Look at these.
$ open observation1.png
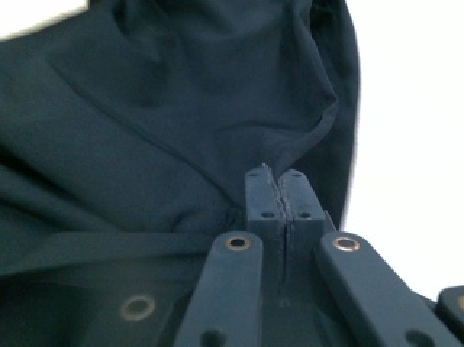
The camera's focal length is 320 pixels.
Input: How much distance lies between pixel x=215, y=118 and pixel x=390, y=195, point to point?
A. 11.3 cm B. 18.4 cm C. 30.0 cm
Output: A
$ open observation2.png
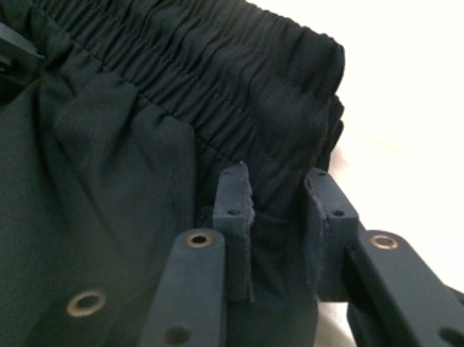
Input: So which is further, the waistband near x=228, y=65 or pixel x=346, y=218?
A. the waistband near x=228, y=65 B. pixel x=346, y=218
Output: A
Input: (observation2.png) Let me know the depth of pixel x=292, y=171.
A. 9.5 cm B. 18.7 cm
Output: A
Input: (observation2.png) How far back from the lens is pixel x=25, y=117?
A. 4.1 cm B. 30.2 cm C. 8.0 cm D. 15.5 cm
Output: D
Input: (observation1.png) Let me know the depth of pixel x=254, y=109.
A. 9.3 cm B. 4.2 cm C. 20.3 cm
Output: C
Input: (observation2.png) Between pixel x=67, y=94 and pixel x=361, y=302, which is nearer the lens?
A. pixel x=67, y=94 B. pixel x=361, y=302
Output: B
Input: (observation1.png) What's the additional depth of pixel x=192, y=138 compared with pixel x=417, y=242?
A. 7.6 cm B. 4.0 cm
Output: B
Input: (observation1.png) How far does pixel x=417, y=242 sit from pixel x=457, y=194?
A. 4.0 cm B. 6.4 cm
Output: A
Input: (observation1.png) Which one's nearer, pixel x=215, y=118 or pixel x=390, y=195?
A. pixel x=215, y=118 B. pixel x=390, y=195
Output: B
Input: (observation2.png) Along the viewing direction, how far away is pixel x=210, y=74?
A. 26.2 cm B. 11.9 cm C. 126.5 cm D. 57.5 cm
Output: B
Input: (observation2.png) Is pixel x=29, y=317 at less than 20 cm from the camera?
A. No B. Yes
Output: B
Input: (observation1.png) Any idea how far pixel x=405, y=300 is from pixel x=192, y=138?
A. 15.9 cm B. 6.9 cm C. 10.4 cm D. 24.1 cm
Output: A
